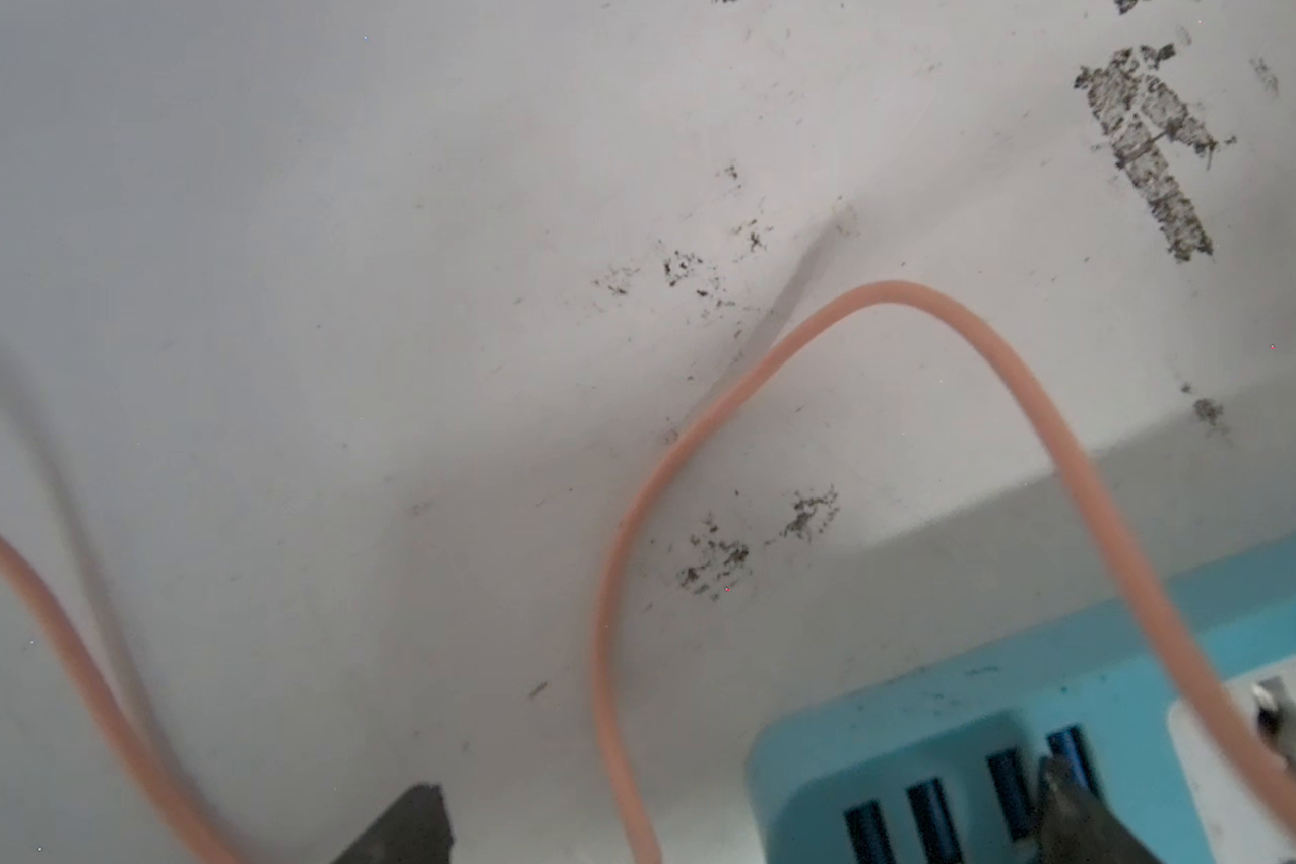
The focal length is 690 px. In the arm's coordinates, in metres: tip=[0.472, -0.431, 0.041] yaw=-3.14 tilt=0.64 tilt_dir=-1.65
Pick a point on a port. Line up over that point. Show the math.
Port: pixel (863, 820)
Spot straight below the gripper: (724, 753)
Gap right in the image ~ 0.019 m
Gap up in the image ~ -0.001 m
Image right, in the arm's axes = (cos(yaw), sin(yaw)) = (cos(-3.14), sin(-3.14)) = (-1.000, -0.002)
Image up, in the arm's axes = (-sin(yaw), cos(yaw)) = (0.002, -1.000)
Move = gap right * image right + gap up * image up = 0.019 * (-1.000, -0.002) + (-0.001) * (0.002, -1.000) = (-0.019, 0.001) m
Target = tip + move = (0.472, -0.431) + (-0.019, 0.001) = (0.453, -0.430) m
Distance to move = sqrt((-0.019)**2 + 0.001**2) = 0.019 m
Lined up already (within 0.02 m)? 0.019 < 0.02, so yes
